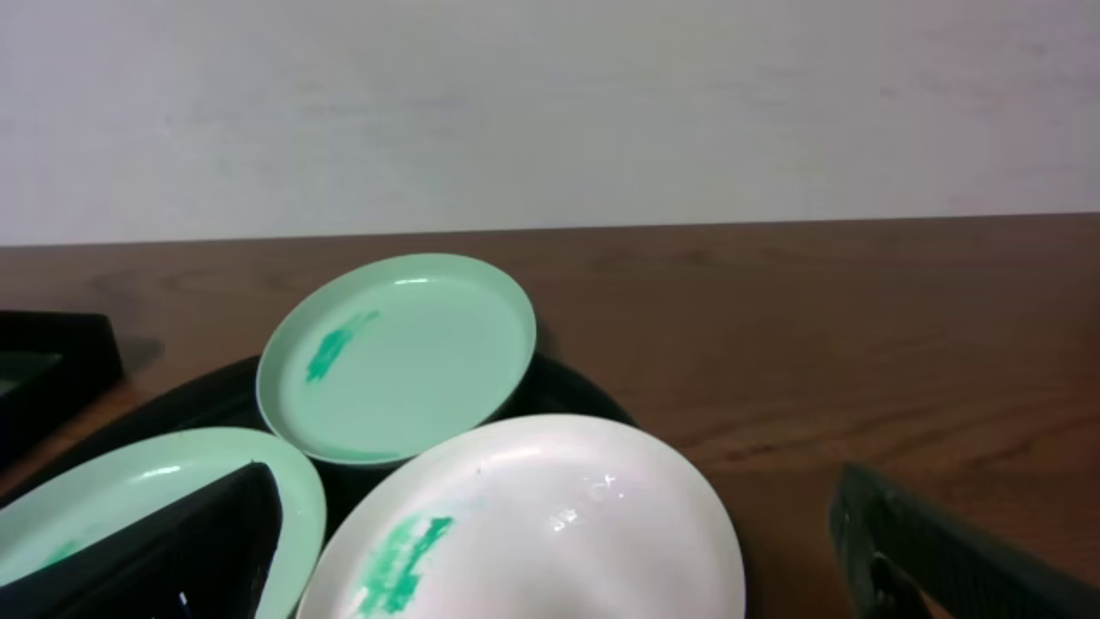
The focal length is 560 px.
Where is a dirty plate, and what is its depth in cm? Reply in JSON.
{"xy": [547, 518], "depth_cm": 27.0}
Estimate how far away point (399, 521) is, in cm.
27.2
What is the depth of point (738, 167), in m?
0.567
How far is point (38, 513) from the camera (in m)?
0.287
